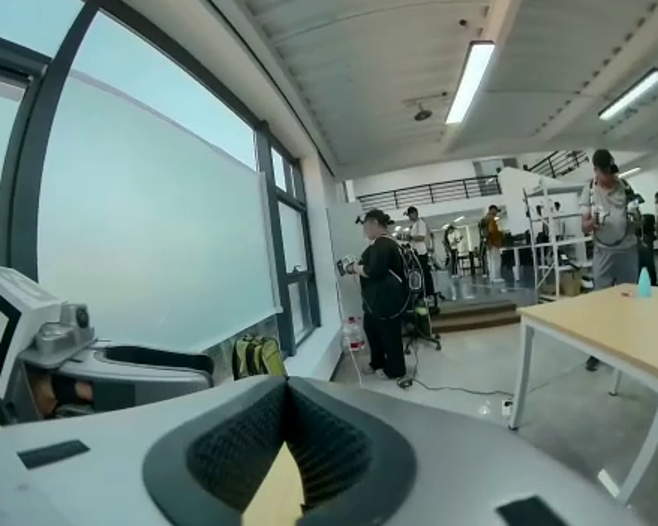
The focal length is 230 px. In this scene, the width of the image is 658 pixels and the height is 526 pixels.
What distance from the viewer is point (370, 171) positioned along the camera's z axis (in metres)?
3.818

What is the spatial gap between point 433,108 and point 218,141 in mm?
2615

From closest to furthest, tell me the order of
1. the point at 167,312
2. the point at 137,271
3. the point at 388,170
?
the point at 137,271
the point at 167,312
the point at 388,170

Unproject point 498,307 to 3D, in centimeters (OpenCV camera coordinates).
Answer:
(253.6, 64.2, 304.2)

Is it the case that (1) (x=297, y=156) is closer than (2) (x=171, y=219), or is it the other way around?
(2) (x=171, y=219)

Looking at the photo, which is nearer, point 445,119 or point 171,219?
point 171,219

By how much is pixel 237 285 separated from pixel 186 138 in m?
0.964

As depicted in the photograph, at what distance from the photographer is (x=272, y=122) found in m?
2.000

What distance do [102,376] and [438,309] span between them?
294.4cm

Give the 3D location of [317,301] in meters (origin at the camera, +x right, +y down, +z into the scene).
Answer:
(-0.141, 0.479, 2.753)

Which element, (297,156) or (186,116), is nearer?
(186,116)

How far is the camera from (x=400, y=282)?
1908 millimetres

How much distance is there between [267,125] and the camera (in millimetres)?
1994

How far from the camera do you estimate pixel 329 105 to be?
2268 millimetres

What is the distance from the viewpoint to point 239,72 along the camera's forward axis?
51.34 inches

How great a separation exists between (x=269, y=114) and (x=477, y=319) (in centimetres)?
358.7

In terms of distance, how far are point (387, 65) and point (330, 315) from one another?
2732 millimetres

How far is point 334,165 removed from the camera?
367.8cm

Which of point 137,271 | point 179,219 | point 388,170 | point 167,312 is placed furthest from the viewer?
point 388,170

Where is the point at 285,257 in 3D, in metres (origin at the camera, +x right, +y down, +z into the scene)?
(-0.422, -0.060, 2.180)

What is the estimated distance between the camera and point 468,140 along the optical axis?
3.306 meters

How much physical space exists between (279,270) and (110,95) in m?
1.639

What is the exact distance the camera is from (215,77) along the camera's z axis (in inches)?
50.23
